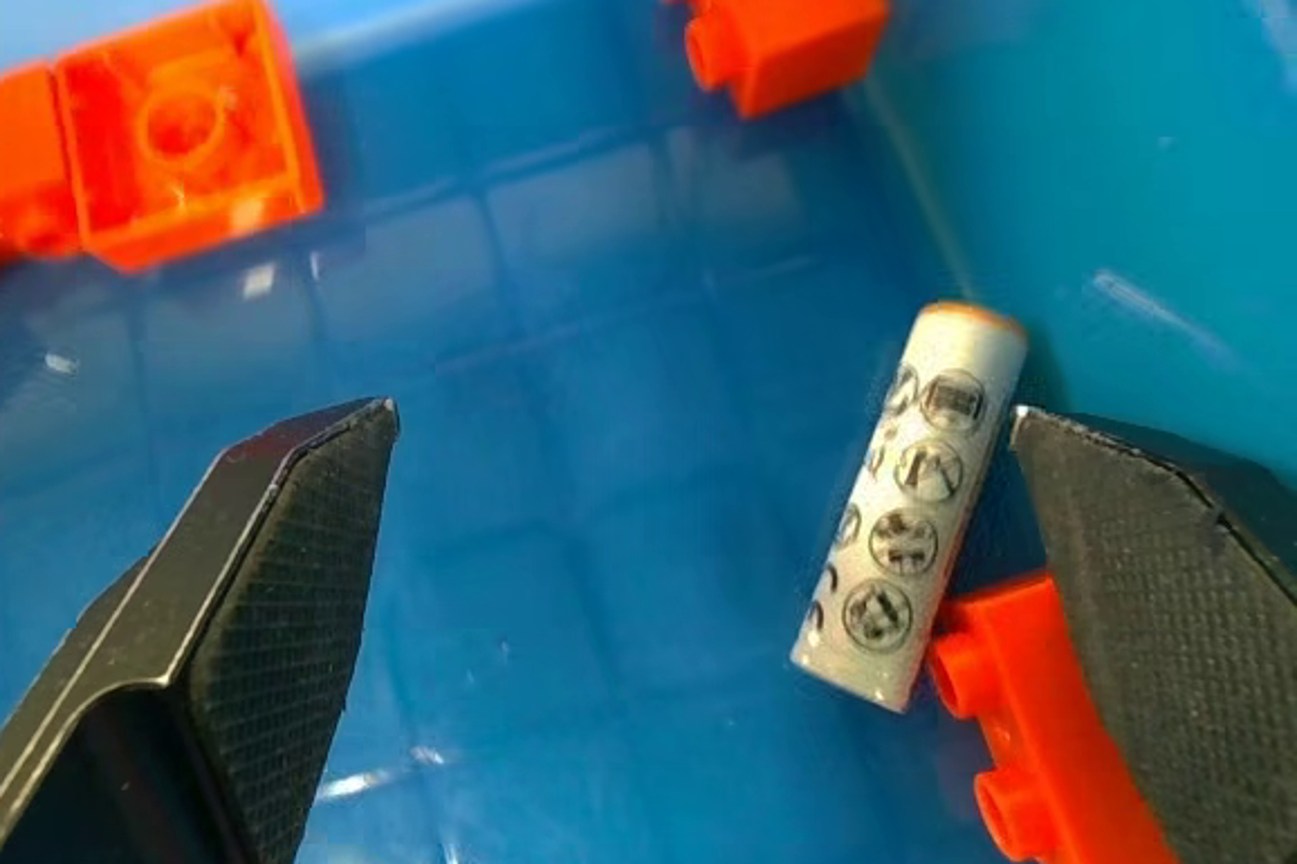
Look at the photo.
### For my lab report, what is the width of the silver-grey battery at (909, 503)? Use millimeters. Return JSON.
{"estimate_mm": 15}

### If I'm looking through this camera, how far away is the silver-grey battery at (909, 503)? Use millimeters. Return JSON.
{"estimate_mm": 115}

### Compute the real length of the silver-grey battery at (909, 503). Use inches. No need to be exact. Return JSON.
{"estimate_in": 2}

